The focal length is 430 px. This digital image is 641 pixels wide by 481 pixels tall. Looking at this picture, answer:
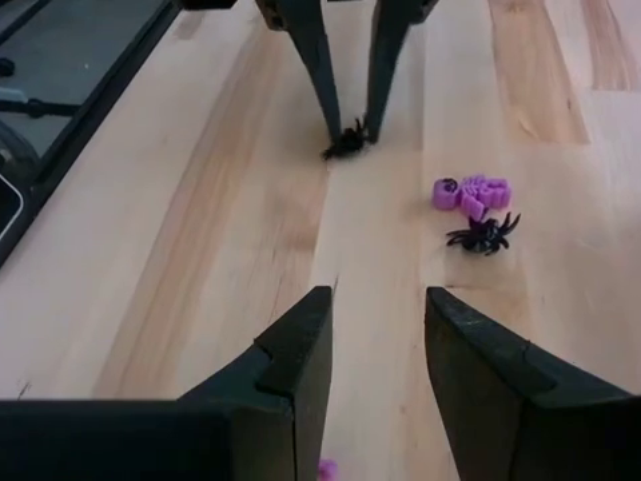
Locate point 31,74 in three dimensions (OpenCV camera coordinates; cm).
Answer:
(-120.5, -69.5, 187.8)

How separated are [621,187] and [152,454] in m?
0.231

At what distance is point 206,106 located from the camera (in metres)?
0.263

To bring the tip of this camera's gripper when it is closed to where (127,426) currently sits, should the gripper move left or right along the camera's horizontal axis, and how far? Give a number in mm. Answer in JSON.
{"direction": "left", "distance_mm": 32}

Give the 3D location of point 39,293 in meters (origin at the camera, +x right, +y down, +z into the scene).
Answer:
(-0.120, 0.023, 0.193)

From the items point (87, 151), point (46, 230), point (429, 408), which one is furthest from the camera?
point (87, 151)

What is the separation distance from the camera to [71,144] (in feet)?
0.824

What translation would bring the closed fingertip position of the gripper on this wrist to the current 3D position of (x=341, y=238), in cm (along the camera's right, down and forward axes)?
(-0.8, -1.9, 8.8)

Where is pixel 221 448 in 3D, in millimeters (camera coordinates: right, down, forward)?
(-8, 17, 35)

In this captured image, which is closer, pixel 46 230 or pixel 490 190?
pixel 490 190

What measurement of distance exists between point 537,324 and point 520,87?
0.506ft

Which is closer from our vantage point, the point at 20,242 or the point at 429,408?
the point at 429,408

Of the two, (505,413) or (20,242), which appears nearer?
(505,413)

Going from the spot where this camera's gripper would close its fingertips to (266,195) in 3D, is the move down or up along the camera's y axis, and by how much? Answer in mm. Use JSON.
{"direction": "up", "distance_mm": 40}

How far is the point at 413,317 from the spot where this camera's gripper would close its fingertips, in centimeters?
6.6

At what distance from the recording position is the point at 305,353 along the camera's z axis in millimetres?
71

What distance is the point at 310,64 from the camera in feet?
0.677

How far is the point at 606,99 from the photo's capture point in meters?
0.237

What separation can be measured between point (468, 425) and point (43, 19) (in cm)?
273.9

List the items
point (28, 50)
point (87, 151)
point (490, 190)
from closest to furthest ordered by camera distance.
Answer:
point (490, 190)
point (87, 151)
point (28, 50)

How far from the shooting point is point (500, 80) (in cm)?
25.5

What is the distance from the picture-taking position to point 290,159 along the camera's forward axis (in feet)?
0.752

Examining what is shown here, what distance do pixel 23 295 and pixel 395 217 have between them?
0.166m

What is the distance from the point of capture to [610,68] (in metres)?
0.253

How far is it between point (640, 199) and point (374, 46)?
143mm

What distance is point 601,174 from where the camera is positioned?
204 mm

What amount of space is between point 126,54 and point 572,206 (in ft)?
0.969
